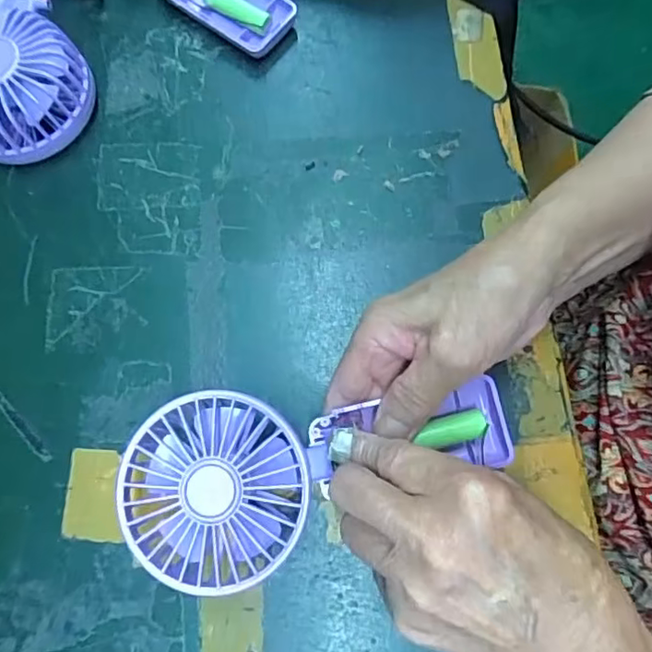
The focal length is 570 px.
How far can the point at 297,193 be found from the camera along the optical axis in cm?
33.9

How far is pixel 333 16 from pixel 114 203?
0.190 metres

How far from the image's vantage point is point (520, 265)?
0.249 metres

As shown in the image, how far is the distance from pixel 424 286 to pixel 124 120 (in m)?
0.224

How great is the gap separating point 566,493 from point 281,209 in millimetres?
218

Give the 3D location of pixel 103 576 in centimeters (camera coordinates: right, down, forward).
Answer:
(-11.3, 12.5, 29.0)

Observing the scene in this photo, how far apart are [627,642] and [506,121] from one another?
27.7 centimetres

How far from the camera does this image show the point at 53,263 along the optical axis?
12.95 inches

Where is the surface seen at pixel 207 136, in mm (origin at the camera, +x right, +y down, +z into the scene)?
(-74, -120, 346)

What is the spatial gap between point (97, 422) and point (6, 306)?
89mm

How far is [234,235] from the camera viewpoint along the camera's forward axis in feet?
1.087

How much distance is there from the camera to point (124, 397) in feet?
1.019

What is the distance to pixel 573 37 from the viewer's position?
4.666 ft

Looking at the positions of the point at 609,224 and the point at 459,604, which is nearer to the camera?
the point at 459,604

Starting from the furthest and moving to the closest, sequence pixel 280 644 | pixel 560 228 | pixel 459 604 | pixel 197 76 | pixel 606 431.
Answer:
pixel 197 76 → pixel 606 431 → pixel 280 644 → pixel 560 228 → pixel 459 604

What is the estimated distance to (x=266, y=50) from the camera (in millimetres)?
352

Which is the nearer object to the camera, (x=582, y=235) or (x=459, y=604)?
(x=459, y=604)

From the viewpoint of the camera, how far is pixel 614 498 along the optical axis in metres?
0.315

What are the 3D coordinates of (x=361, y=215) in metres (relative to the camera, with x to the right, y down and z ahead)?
(0.020, -0.067, 0.335)

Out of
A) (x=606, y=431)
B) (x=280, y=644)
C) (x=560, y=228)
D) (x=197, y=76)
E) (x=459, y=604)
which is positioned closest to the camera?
(x=459, y=604)

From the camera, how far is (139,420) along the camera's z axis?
0.307 metres

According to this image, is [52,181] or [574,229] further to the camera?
[52,181]

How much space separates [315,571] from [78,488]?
0.130m
